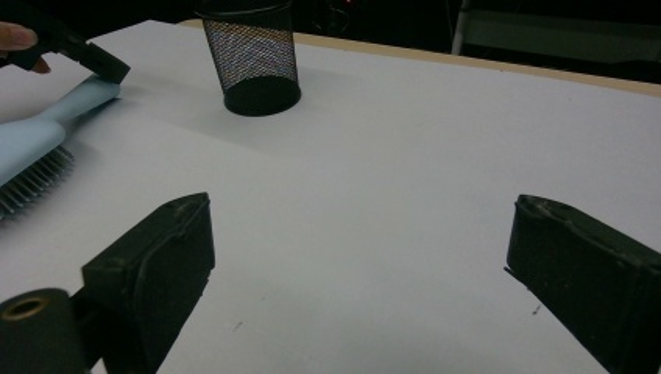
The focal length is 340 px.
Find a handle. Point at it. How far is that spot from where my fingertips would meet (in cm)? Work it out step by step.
Where the fingertips would meet: at (356, 206), depth ≈ 11.2 cm
Handle: at (95, 91), depth ≈ 34.6 cm
Forward = object depth - fingertip depth = 34.6 - 11.2 = 23.4 cm
Right of the fingertips ≈ -24.9 cm
Down from the fingertips ≈ -10.4 cm
Distance = sqrt(forward^2 + right^2 + down^2) = sqrt(23.4^2 + (-24.9)^2 + (-10.4)^2) = 35.7 cm
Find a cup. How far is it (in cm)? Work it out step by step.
Location: (248, 33)
Edge pixels: (214, 60), (293, 51)
Span in the image = sqrt((293 - 214)^2 + (60 - 51)^2) = 80 px
Physical span ≈ 7.4 cm
Distance from the camera = focal length * physical span / span in the image = 340 * 7.4 / 80 = 31.4 cm
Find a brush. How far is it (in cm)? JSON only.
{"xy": [35, 159], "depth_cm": 24.8}
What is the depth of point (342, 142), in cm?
30.1
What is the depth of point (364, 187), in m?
0.256
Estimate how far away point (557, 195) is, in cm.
24.3
